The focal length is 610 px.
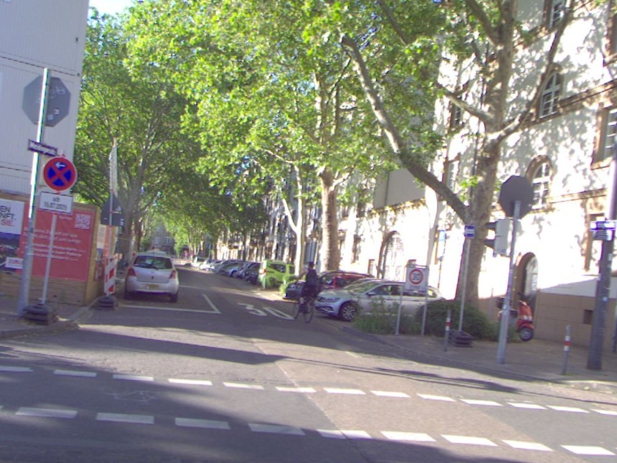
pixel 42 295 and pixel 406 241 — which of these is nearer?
pixel 42 295

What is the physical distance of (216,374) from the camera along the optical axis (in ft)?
27.2

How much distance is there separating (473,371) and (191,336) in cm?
557

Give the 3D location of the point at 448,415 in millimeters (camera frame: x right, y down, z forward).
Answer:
(1683, 2138, 7349)

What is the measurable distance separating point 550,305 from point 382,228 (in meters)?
17.4

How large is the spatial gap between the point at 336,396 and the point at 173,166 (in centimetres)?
5823

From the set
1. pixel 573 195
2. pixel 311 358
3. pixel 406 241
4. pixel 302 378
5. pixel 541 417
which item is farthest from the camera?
pixel 406 241

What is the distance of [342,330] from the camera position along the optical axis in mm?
17560

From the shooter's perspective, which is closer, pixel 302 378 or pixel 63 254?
pixel 302 378

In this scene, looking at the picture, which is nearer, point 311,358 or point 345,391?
point 345,391

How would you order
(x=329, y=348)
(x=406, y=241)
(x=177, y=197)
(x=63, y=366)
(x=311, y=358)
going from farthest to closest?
1. (x=177, y=197)
2. (x=406, y=241)
3. (x=329, y=348)
4. (x=311, y=358)
5. (x=63, y=366)

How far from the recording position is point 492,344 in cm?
1610

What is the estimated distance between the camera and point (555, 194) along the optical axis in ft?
70.3

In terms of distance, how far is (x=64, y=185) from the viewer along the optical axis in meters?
10.9

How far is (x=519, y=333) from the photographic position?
17030 millimetres

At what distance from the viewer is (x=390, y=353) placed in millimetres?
13407

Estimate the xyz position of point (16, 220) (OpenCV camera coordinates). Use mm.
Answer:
(-7258, -257, 14964)

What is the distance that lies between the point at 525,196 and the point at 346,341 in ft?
16.7

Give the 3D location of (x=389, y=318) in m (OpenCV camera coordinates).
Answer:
(2.21, 2.33, 16.87)

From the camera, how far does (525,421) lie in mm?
7652

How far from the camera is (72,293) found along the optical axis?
601 inches

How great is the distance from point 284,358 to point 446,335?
7077 mm

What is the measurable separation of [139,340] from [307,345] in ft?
11.7
